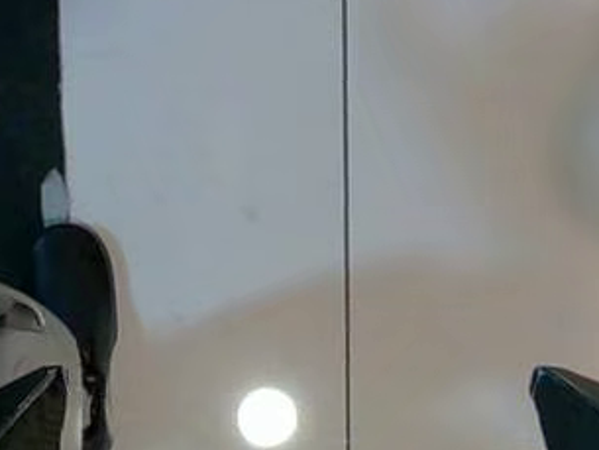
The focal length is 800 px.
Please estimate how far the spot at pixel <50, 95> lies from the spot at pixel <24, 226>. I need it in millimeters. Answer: Between the spot at pixel <50, 95> and the spot at pixel <24, 226>, the distance is 107 millimetres.
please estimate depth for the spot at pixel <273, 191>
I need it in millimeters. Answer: From the viewpoint of this photo, the spot at pixel <273, 191> is 653 millimetres away.
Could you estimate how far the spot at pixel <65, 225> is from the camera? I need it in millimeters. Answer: The spot at pixel <65, 225> appears at a camera distance of 625 millimetres.
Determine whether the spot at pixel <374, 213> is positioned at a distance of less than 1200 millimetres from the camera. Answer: Yes
